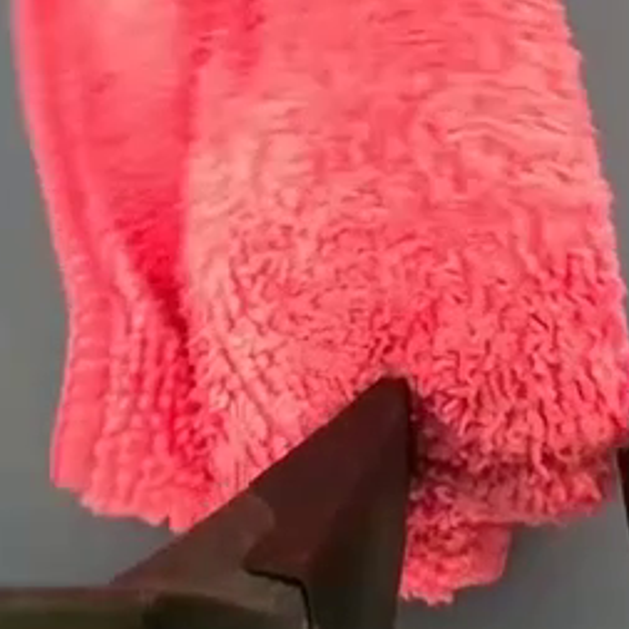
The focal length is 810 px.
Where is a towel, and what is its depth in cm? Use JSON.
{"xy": [354, 205], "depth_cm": 11.0}
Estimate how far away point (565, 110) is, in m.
0.11
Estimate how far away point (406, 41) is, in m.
0.11
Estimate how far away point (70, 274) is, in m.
0.12
